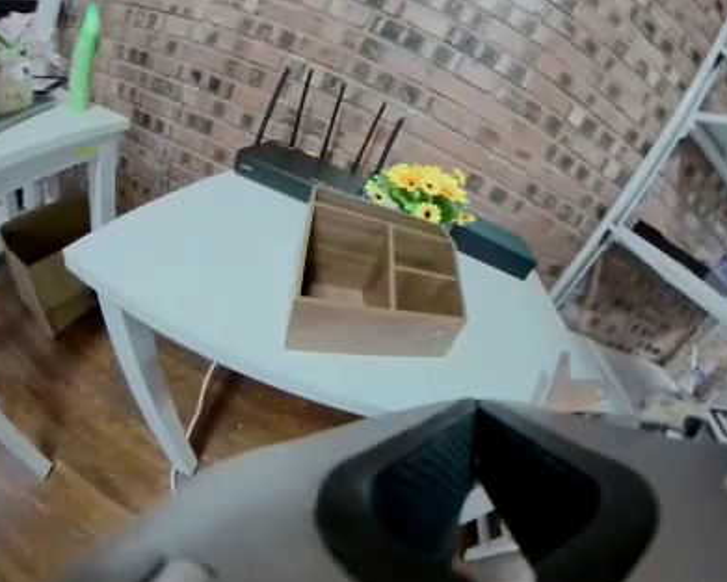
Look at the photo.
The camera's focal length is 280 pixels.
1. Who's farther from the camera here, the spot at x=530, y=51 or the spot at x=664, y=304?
the spot at x=664, y=304
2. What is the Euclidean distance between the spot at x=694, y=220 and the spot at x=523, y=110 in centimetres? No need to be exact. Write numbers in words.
seventy-seven centimetres
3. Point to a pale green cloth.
not in this picture
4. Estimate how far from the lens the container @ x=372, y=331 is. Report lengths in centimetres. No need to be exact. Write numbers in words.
thirty centimetres
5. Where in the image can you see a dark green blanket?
can't see any dark green blanket
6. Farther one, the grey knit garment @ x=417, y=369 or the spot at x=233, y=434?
not in frame
